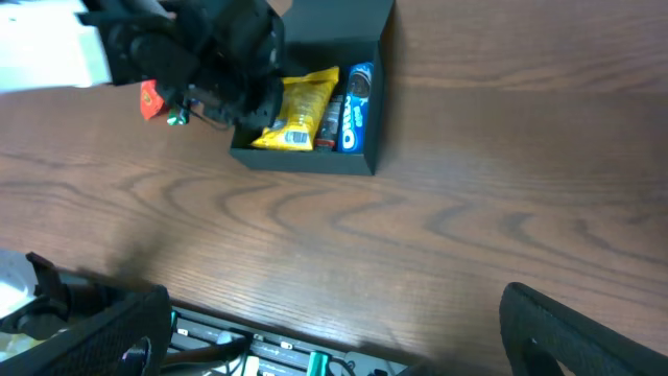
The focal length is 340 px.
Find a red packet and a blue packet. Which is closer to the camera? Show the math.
Red packet: pixel (149, 109), depth ≈ 63.2 cm
Blue packet: pixel (358, 90), depth ≈ 49.3 cm
Compare the depths: 49.3 < 63.2
Closer to the camera: blue packet
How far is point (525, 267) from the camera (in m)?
0.405
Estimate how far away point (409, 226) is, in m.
0.458
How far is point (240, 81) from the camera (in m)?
0.377
